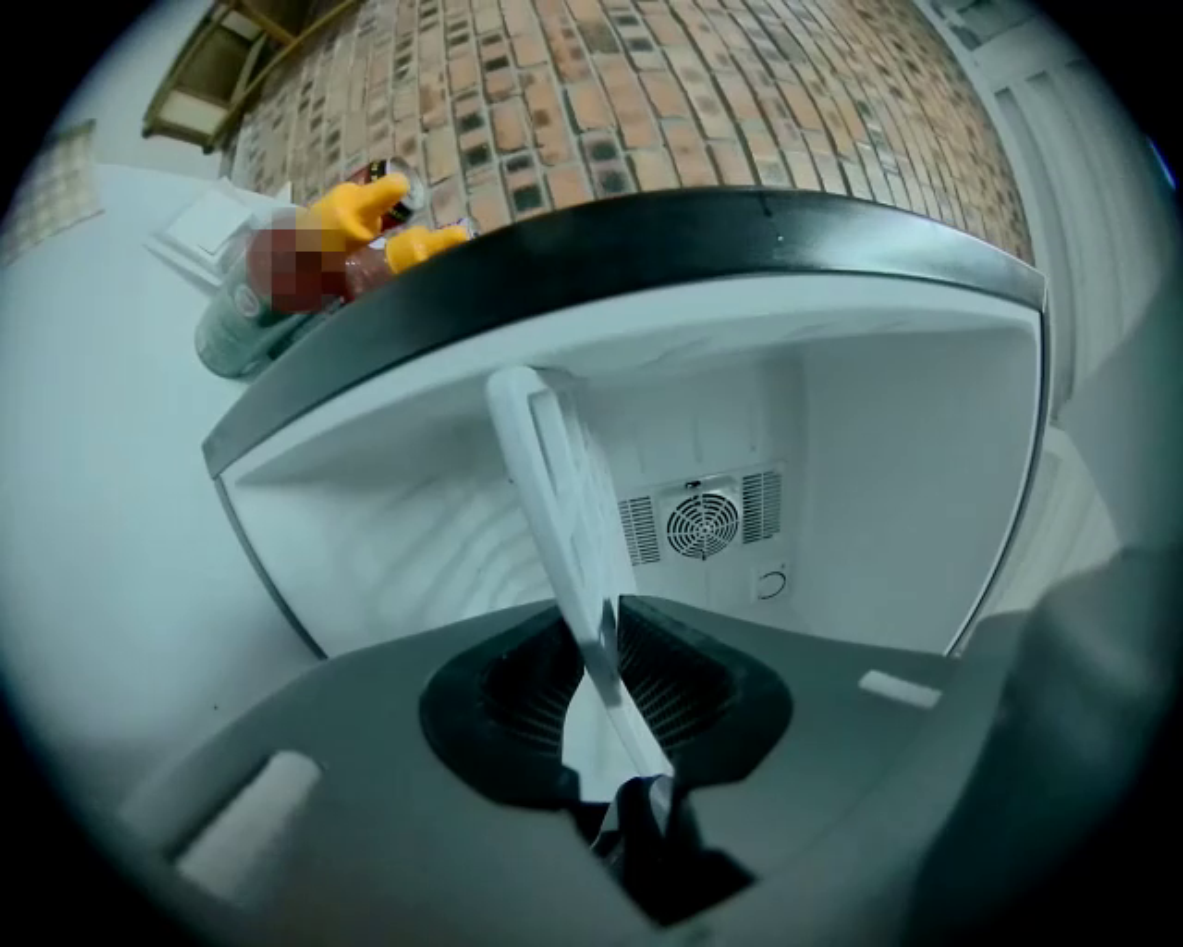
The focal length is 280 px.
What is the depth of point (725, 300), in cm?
4.9
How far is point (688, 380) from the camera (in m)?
0.25
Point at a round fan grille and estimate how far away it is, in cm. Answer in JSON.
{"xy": [705, 522], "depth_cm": 29.5}
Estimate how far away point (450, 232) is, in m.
0.12
